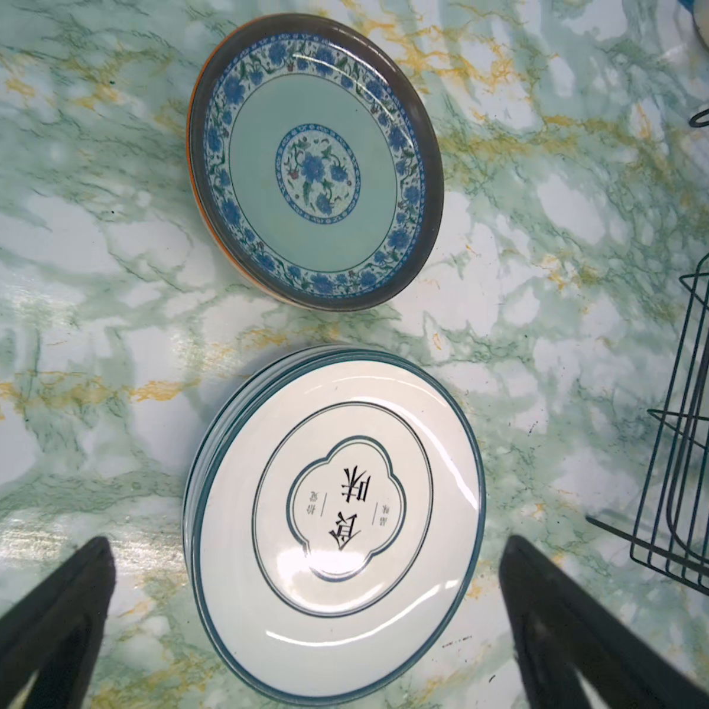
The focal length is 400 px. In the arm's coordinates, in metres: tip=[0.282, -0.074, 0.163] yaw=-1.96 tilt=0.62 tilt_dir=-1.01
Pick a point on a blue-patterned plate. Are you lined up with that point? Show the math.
Blue-patterned plate: pixel (313, 143)
Where the gripper would land if lowered straight down: (209, 441)
Offset right in the image ≈ 0.056 m
Offset up in the image ≈ 0.155 m
Image right, in the arm's axes = (cos(yaw), sin(yaw)) = (cos(-1.96), sin(-1.96)) = (-0.379, -0.925)
Image up, in the arm's axes = (-sin(yaw), cos(yaw)) = (0.925, -0.379)
Move = offset right * image right + offset up * image up = 0.056 * (-0.379, -0.925) + 0.155 * (0.925, -0.379) = (0.122, -0.111) m
Goal = tip + move = (0.282, -0.074) + (0.122, -0.111) = (0.404, -0.185) m
Distance to move = sqrt(0.122^2 + (-0.111)^2) = 0.165 m
Lined up (within 0.02 m)? 0.165 >= 0.02, so no
